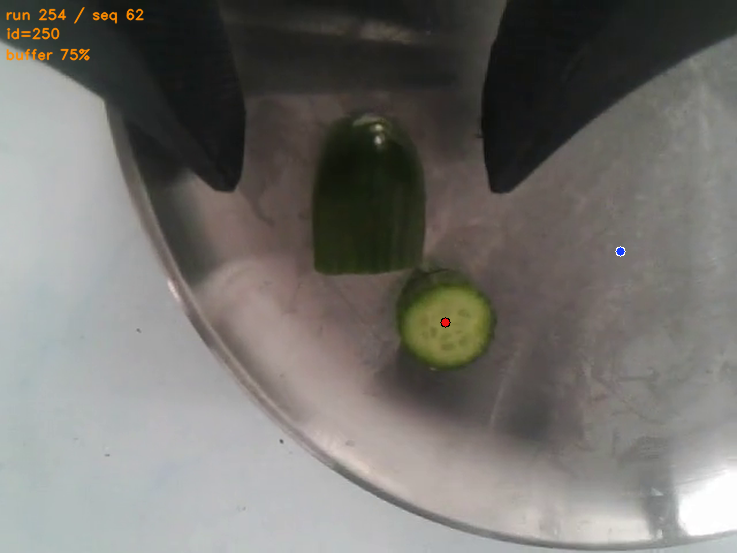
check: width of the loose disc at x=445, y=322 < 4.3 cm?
Yes
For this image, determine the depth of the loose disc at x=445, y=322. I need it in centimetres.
Depth: 13.5 cm.
